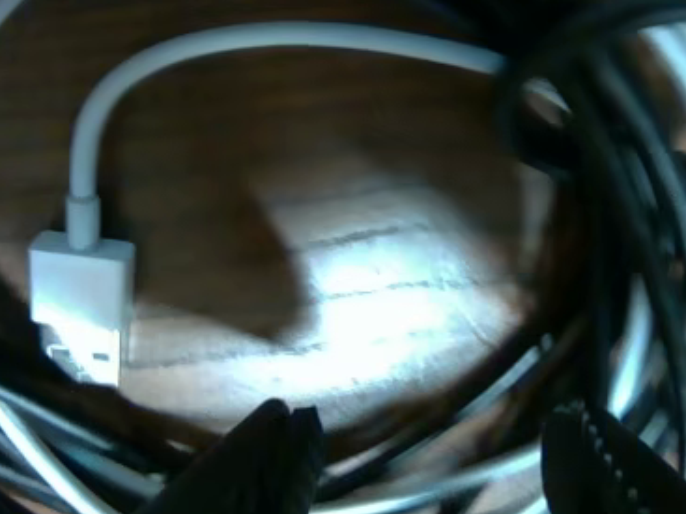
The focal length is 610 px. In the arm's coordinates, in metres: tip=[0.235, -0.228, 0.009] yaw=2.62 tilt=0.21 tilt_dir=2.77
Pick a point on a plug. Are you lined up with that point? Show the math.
Plug: pixel (81, 277)
Spot straight below the gripper: (403, 355)
Error right in the picture ≈ -0.051 m
Error up in the picture ≈ 0.024 m
Picture right, in the arm's axes = (cos(yaw), sin(yaw)) = (cos(2.62), sin(2.62)) = (-0.867, 0.498)
Picture up, in the arm's axes = (-sin(yaw), cos(yaw)) = (-0.498, -0.867)
Move = error right · picture right + error up · picture up = -0.051 · (-0.867, 0.498) + 0.024 · (-0.498, -0.867) = (0.032, -0.046) m
New position = tip + move = (0.235, -0.228) + (0.032, -0.046) = (0.267, -0.274) m
Distance to move = √(0.032² + (-0.046)²) = 0.056 m
Lined up (within 0.02 m)? 0.056 ≥ 0.02, so no
